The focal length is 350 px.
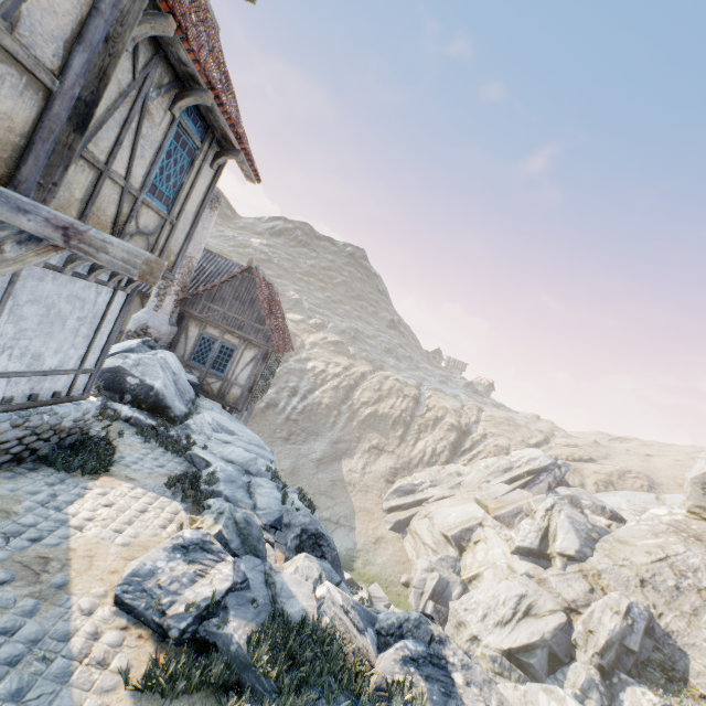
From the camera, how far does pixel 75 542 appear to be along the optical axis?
5.09 meters

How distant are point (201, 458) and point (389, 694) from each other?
6257 millimetres

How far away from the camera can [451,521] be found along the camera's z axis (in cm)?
2953

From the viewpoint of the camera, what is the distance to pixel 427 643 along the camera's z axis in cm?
577

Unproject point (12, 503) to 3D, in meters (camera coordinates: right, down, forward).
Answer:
(-5.09, 2.25, 5.28)

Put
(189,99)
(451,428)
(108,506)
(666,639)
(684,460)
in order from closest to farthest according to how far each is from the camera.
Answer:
(189,99)
(108,506)
(666,639)
(451,428)
(684,460)

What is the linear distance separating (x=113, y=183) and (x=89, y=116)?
7.49 feet

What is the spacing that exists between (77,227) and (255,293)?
13165 mm

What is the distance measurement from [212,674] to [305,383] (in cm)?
4367

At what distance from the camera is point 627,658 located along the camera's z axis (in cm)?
1728

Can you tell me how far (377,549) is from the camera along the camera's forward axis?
27547 mm

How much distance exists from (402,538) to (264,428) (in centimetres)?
1728

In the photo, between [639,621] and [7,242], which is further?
[639,621]

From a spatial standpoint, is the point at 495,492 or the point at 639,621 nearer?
the point at 639,621

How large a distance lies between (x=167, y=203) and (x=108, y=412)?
6399 millimetres

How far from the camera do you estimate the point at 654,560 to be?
68.8 ft

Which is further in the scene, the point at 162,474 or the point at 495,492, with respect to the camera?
the point at 495,492

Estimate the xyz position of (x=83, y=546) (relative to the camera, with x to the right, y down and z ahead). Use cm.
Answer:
(-388, 279, 508)

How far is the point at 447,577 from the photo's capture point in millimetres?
24344

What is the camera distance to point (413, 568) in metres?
26.3

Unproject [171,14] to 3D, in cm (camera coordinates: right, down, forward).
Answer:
(-222, -414, 432)

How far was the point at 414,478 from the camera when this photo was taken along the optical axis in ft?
126

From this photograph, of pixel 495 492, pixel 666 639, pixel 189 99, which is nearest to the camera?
pixel 189 99
